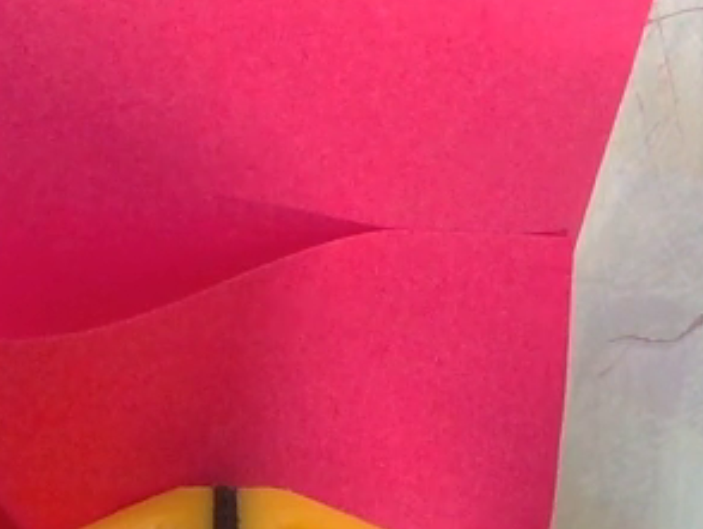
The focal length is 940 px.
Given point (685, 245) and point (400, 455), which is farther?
point (685, 245)

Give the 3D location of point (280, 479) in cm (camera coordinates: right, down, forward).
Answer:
(-0.8, 2.2, 10.1)

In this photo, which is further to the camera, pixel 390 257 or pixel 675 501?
pixel 675 501

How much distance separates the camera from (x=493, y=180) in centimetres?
11.1

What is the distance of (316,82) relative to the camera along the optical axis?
0.292ft

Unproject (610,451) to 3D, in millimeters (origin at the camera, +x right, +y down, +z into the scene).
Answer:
(38, 27, 147)

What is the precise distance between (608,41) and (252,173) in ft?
0.175

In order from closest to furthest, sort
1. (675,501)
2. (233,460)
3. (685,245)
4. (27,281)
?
(27,281) < (233,460) < (685,245) < (675,501)

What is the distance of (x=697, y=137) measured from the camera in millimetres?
137

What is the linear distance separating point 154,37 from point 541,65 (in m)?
0.051

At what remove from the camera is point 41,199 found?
74 mm

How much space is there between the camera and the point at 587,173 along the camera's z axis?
0.400ft

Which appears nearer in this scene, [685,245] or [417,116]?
[417,116]

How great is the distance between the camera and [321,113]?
9.0cm

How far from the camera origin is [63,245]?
76mm

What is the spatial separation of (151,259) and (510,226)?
4.9cm

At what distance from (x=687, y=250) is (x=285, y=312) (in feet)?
0.245

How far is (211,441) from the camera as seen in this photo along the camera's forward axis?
0.306 ft

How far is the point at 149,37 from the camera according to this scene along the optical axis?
76 mm

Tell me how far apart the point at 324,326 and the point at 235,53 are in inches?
1.22

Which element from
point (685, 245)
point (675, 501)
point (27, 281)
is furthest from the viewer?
point (675, 501)

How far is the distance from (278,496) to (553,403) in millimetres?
54

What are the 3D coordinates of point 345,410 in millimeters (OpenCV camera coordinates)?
(-1, 16, 104)
